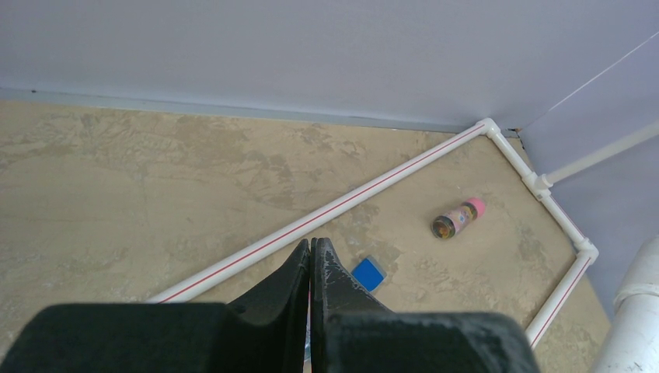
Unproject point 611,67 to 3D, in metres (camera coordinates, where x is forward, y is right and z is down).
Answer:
(0.739, 0.619, -0.272)

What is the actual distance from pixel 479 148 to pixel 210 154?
2.023 feet

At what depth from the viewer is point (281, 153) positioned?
577mm

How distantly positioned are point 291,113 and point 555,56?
0.538 meters

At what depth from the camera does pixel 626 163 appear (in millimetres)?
722

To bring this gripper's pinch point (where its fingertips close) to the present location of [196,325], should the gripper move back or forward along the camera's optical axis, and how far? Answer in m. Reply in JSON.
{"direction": "back", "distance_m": 0.117}

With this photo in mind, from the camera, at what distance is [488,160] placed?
0.796 m

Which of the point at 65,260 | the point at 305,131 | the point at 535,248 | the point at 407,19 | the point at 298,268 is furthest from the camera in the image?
the point at 535,248

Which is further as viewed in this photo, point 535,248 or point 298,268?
point 535,248

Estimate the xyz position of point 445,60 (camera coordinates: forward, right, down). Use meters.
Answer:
(0.603, 0.202, -0.235)

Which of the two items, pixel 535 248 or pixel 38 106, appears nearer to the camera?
pixel 38 106

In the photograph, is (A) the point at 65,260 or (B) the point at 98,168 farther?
(B) the point at 98,168

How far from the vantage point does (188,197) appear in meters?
0.480

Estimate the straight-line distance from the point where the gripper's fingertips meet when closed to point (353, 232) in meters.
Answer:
0.418

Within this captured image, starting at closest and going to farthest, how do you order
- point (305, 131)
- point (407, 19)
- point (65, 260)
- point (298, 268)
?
point (298, 268) → point (65, 260) → point (407, 19) → point (305, 131)

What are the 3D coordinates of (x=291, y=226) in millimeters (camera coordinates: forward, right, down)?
(501, -64, 55)

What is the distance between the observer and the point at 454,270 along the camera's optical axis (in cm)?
60.8

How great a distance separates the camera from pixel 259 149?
564 millimetres

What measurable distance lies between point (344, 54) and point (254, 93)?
6.66 inches

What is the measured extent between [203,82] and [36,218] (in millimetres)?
289

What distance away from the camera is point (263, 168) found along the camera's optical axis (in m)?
0.549

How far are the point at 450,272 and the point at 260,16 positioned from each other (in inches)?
20.31

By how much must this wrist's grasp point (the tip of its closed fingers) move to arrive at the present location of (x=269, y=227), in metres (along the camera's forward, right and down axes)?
(0.359, -0.091, 0.032)

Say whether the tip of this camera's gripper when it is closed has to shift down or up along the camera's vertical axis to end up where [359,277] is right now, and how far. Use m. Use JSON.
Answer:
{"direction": "down", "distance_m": 0.108}

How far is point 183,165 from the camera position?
49.8cm

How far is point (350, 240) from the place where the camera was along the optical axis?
55.2 centimetres

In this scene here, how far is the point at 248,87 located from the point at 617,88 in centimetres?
79.3
